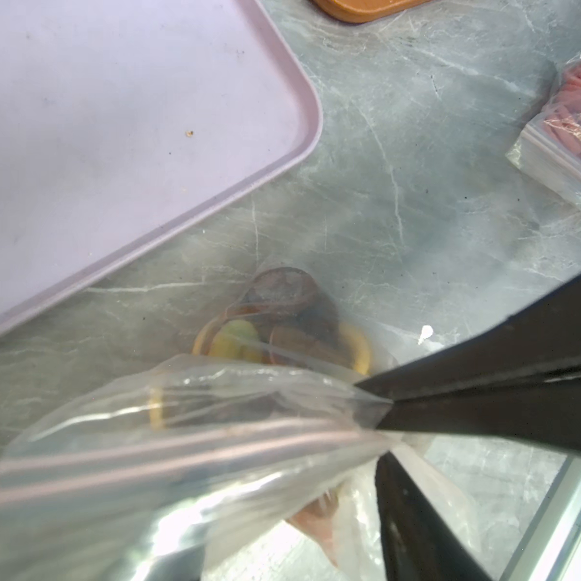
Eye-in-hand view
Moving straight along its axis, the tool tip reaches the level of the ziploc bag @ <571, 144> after 17 cm.
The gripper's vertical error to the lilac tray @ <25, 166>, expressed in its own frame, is 7 cm up.
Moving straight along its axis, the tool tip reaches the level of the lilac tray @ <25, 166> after 9 cm.
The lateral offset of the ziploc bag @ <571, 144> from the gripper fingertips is 19 cm right.
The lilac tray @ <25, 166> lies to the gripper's left.
